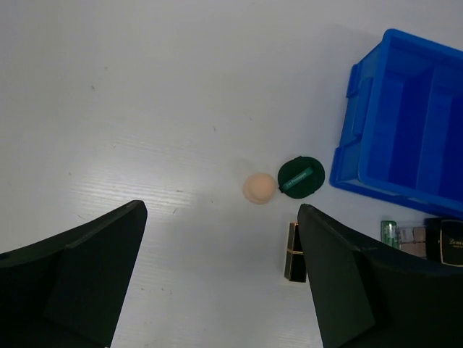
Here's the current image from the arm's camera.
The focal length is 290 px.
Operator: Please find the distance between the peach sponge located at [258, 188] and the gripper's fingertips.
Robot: 22.2 centimetres
